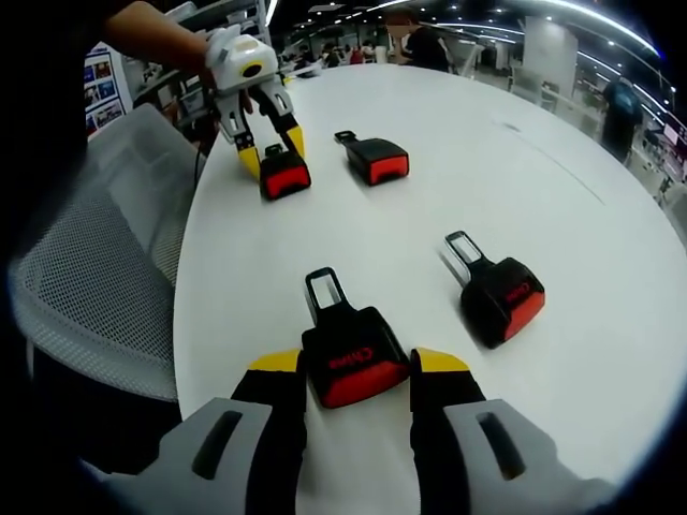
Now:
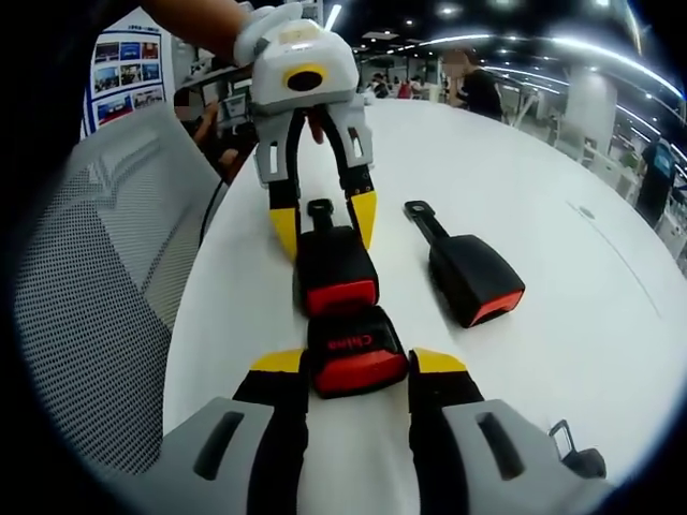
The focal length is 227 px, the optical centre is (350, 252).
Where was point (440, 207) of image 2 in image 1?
[364, 133]
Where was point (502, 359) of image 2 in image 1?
[407, 204]
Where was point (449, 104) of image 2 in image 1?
[395, 63]
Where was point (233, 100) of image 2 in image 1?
[189, 97]
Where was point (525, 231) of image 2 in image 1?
[437, 138]
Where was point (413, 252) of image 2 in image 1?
[339, 159]
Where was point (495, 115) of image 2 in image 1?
[442, 67]
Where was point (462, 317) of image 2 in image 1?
[368, 181]
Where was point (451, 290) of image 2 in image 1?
[359, 168]
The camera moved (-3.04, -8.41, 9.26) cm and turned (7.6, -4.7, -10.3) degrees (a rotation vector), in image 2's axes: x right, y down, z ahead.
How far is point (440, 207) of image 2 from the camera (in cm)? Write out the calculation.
Match in image 1: (364, 133)
Lens distortion: too large to triangulate
Depth ≈ 26.4 cm
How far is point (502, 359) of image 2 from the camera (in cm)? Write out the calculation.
Match in image 1: (407, 204)
Lens distortion: too large to triangulate
Depth ≈ 12.2 cm
